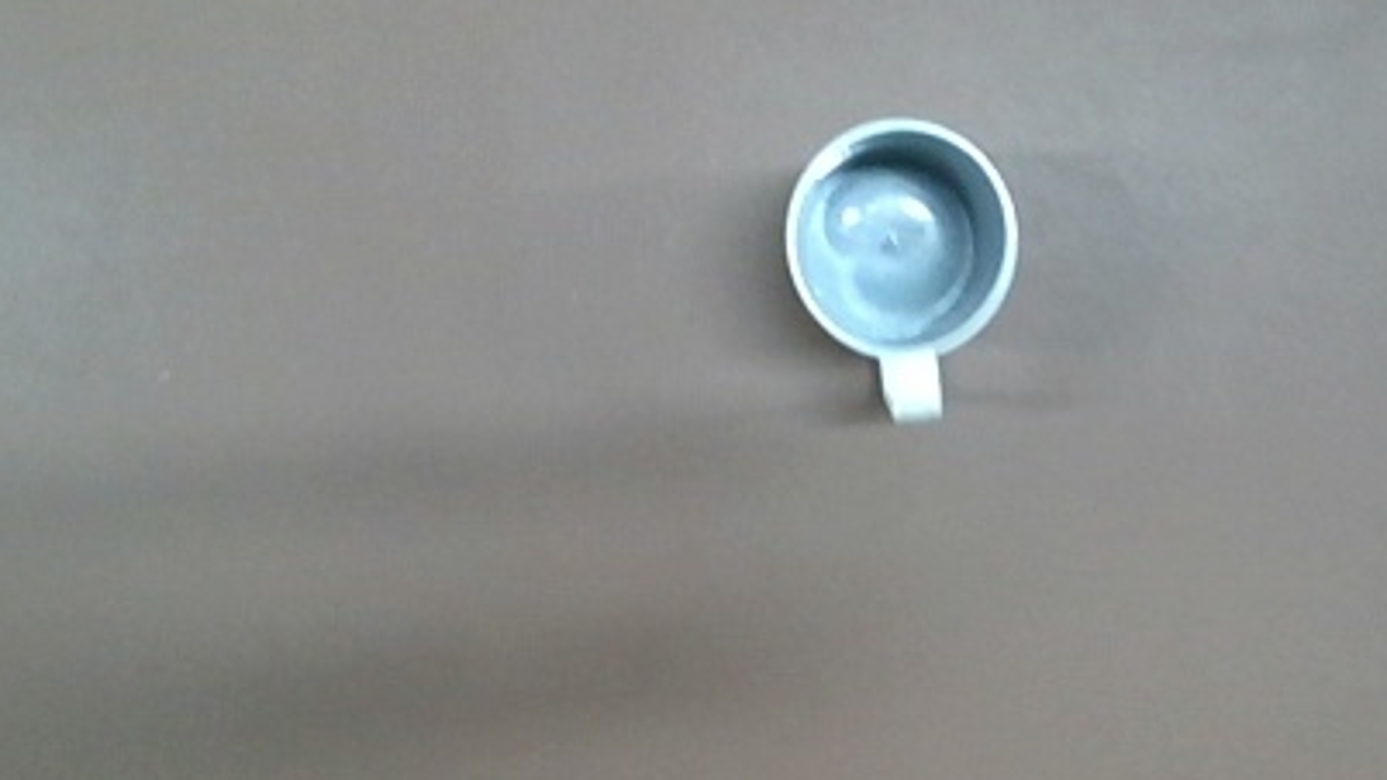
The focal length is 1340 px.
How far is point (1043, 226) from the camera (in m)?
0.569
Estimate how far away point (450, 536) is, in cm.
59.0
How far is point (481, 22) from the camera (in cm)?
55.6
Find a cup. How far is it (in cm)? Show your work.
Position in the image: (902, 232)
Edges: (825, 326), (1002, 187)
Size in pixels = √((1002 - 825)² + (326 - 187)²) = 225 px
Physical size ≈ 8.8 cm
Distance from the camera = focal length × physical size / size in pixels = 1340 × 8.8 / 225 = 52.4 cm
